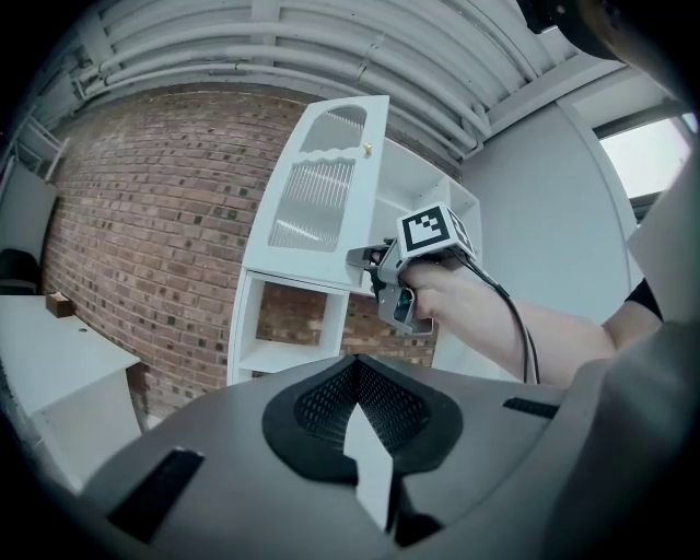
Q: So how far away from us is pixel x=265, y=208 in this picture? Answer in a sentence.
A: That's 15.3 in.
Q: Camera distance of pixel x=440, y=158? Tell me briefly.
A: Looks like 45.5 in.
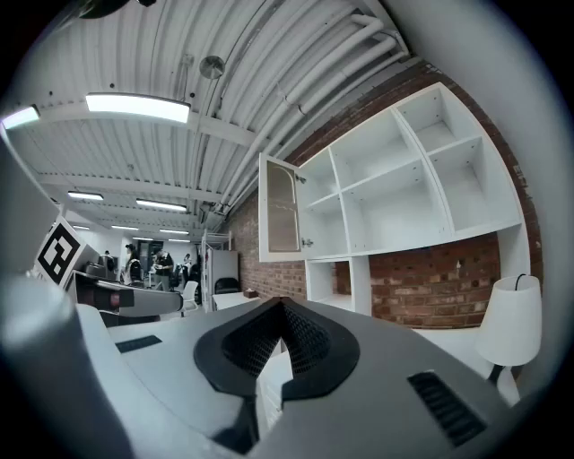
Q: So how far away from us is pixel x=174, y=193 in this picture? Answer in a sentence.
A: That's 96.8 in.
Q: Camera distance of pixel x=362, y=305? Tell me briefly.
A: Looks like 22.4 in.
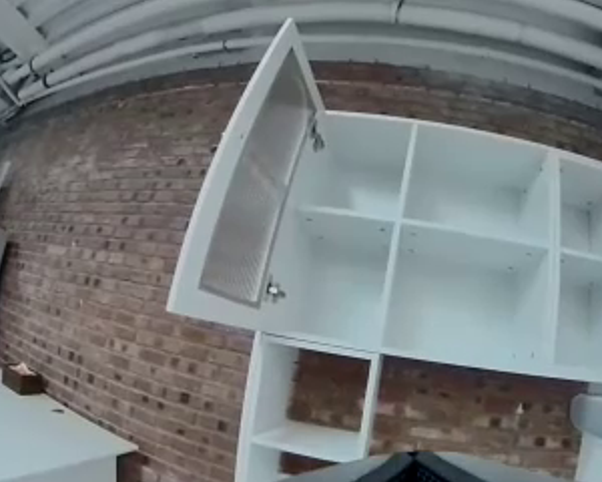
Q: So how far away from us is pixel x=570, y=360 in this picture? Answer in a sentence.
A: That's 24.4 in.
Q: Camera distance of pixel x=139, y=227? Tell me briefly.
A: Looks like 54.7 in.
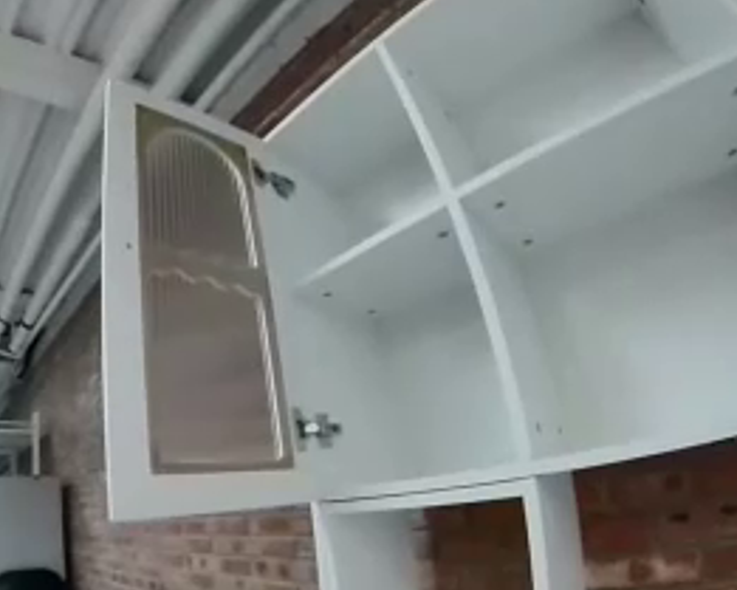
Q: So how far away from us is pixel x=258, y=165 in this picture? Answer in a sentence.
A: That's 29.8 in.
Q: Camera distance of pixel x=136, y=232? Tell me briefly.
A: Looks like 19.2 in.
